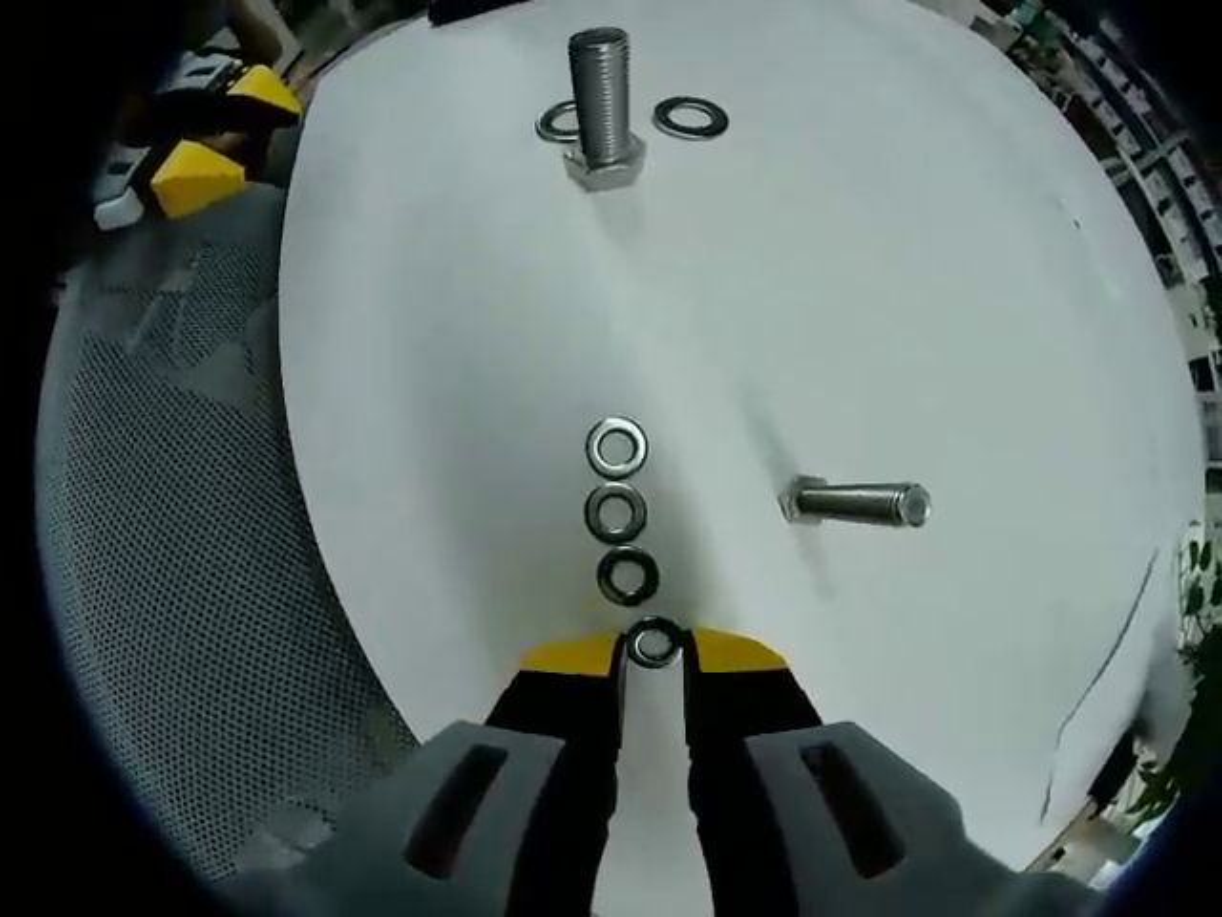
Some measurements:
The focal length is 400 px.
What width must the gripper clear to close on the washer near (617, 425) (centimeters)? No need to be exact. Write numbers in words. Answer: Two centimetres
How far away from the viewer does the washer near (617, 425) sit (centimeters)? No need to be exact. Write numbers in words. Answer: Thirteen centimetres
